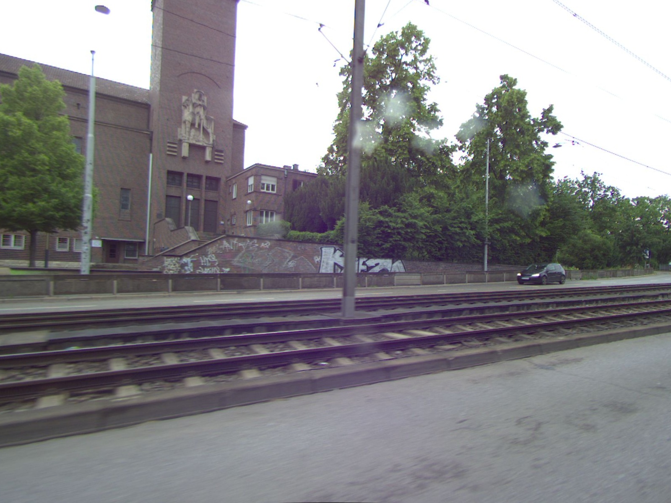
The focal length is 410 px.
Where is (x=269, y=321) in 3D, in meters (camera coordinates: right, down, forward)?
(-1.24, 1.26, 7.74)

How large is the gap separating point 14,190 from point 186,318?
18782 millimetres

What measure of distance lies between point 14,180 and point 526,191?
3455cm

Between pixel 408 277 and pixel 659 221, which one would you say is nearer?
pixel 408 277

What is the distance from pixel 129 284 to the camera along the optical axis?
17.0 meters

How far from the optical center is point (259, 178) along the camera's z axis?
123 feet

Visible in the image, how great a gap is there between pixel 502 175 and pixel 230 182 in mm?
26253

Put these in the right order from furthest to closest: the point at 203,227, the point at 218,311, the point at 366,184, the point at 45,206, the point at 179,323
the point at 203,227 > the point at 366,184 > the point at 45,206 > the point at 218,311 > the point at 179,323

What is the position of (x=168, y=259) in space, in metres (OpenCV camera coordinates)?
(-7.94, 0.37, 19.61)

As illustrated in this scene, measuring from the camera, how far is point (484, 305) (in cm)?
1117

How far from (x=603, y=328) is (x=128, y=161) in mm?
44373

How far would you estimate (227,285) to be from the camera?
19231 millimetres

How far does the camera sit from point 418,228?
29212 mm

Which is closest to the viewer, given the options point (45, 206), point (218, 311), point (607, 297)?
point (218, 311)

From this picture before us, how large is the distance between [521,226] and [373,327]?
3001 cm

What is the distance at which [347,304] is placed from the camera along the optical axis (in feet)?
29.3

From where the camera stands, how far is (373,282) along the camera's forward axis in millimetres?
23596

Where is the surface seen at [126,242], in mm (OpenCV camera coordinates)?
(-21818, -915, 42841)

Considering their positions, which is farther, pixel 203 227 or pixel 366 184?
pixel 203 227

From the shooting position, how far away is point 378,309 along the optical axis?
942 cm

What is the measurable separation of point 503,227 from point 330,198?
48.3 feet

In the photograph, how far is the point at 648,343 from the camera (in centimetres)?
707

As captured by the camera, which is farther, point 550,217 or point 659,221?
point 659,221
